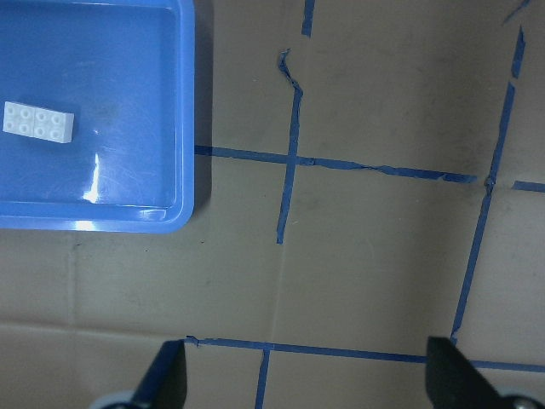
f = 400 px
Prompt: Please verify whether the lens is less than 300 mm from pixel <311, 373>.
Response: No

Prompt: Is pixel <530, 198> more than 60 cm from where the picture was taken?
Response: No

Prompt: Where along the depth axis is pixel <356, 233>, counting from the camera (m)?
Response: Around 0.475 m

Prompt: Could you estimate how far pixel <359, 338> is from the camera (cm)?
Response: Around 50.5 cm

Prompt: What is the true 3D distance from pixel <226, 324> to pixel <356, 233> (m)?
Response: Around 0.197 m

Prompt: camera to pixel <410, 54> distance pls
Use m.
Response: Around 0.432 m

